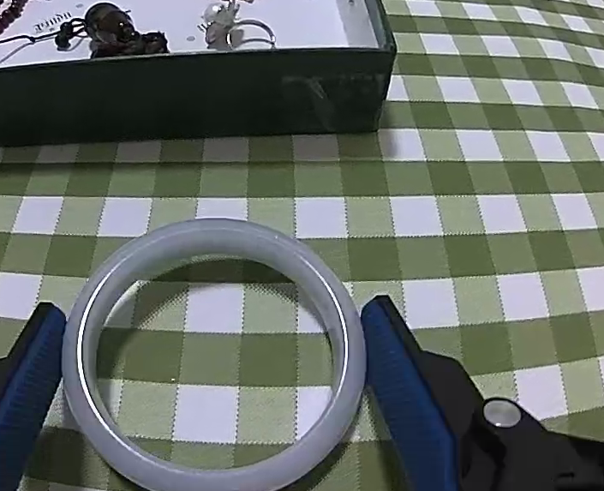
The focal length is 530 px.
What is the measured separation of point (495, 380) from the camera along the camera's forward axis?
0.127 metres

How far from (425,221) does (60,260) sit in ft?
0.349

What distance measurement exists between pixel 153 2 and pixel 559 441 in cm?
22.0

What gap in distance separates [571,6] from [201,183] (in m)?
0.219

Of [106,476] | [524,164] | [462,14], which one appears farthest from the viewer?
[462,14]

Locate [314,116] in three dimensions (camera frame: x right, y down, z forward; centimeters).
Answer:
(0.4, -4.0, 16.0)

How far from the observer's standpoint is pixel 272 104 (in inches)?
6.04

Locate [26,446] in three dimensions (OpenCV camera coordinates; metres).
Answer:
(-0.049, 0.039, 0.083)

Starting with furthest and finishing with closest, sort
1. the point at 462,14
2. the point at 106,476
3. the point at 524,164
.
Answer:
the point at 462,14, the point at 524,164, the point at 106,476

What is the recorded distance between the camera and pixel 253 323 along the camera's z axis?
0.133 metres

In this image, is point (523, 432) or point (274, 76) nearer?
point (523, 432)

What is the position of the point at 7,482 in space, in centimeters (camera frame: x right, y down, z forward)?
(-4.7, 4.2, 7.2)

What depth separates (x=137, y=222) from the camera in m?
0.147

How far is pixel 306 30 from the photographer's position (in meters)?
0.198

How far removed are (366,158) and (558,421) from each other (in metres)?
0.098

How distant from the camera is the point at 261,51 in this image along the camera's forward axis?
0.136m

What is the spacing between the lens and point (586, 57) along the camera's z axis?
8.09 inches

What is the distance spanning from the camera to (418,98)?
0.597ft

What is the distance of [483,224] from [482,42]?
0.318 ft

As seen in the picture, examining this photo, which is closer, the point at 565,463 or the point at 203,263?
the point at 565,463

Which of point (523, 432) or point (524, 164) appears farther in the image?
point (524, 164)

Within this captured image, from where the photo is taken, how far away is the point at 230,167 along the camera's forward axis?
16.0 cm

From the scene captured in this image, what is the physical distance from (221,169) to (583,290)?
118mm
